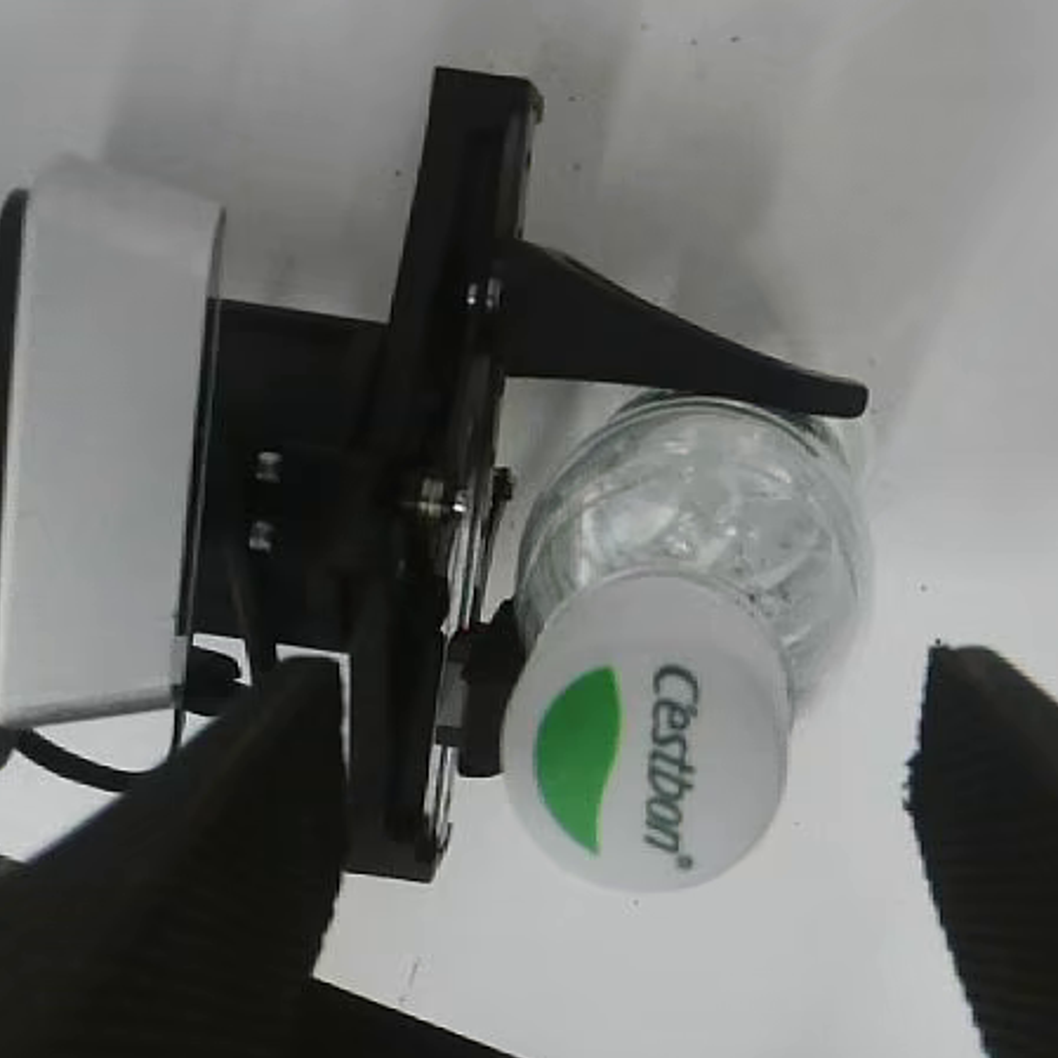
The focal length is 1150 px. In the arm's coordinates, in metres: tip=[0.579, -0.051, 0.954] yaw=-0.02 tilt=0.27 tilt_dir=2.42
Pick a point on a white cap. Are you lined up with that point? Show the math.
White cap: at (649, 717)
Spot straight below the gripper: (649, 706)
Gap right in the image ~ 0.000 m
Gap up in the image ~ -0.001 m
Image right, in the arm's axes = (cos(yaw), sin(yaw)) = (cos(-0.02), sin(-0.02)) = (1.000, -0.020)
Image up, in the arm's axes = (-sin(yaw), cos(yaw)) = (0.020, 1.000)
Move = gap right * image right + gap up * image up = 0.000 * (1.000, -0.020) + (-0.001) * (0.020, 1.000) = (0.000, -0.001) m
Goal = tip + move = (0.579, -0.051) + (0.000, -0.001) = (0.579, -0.052) m
Distance to move = sqrt(0.000**2 + (-0.001)**2) = 0.001 m
Lined up (within 0.02 m)? 0.001 < 0.02, so yes
